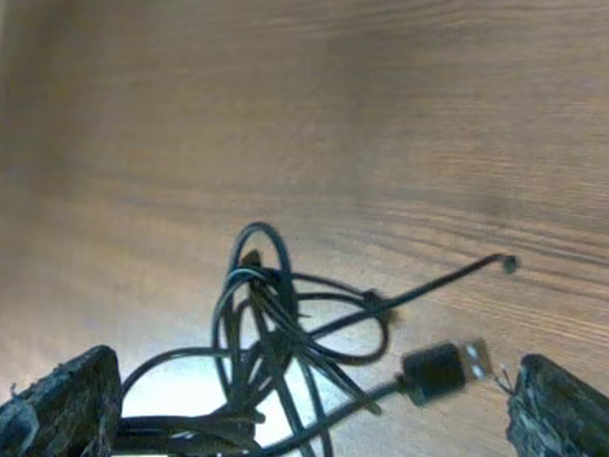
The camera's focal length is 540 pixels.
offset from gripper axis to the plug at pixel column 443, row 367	7.8 cm to the right, 18.5 cm down
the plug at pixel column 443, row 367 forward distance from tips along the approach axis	19.7 cm
